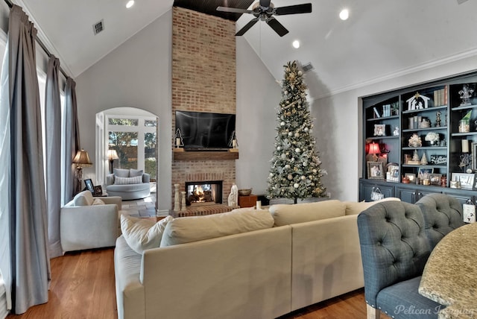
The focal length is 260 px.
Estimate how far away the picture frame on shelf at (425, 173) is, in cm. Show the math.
Opposite edges: (417, 172), (433, 172)
Actual span ≈ 28.6 cm
Span in pixels = 433 - 417 = 16 px
Depth = focal length * actual span / span in pixels = 260 * 28.6 / 16 = 464.8 cm
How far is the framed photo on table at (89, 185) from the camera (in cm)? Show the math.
Opposite edges: (89, 178), (92, 194)
Actual span ≈ 30.5 cm
Span in pixels = sqrt((92 - 89)^2 + (194 - 178)^2) = 16 px
Depth = focal length * actual span / span in pixels = 260 * 30.5 / 16 = 495.6 cm
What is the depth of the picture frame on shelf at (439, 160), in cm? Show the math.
Opposite edges: (430, 159), (447, 159)
Actual span ≈ 30.2 cm
Span in pixels = 447 - 430 = 17 px
Depth = focal length * actual span / span in pixels = 260 * 30.2 / 17 = 461.9 cm
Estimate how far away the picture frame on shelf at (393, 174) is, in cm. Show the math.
Opposite edges: (392, 164), (392, 182)
Actual span ≈ 34.8 cm
Span in pixels = 182 - 164 = 18 px
Depth = focal length * actual span / span in pixels = 260 * 34.8 / 18 = 502.7 cm
